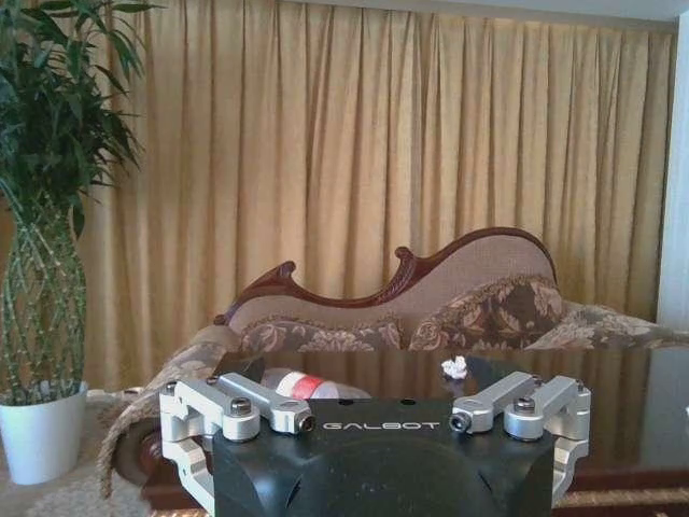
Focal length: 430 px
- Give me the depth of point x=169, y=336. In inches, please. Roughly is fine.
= 99
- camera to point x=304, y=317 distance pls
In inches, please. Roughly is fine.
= 76
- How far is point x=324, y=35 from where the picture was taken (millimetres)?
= 2479
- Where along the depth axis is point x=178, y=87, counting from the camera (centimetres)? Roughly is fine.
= 240
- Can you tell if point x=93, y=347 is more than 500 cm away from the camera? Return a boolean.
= false
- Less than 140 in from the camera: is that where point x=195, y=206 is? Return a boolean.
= true
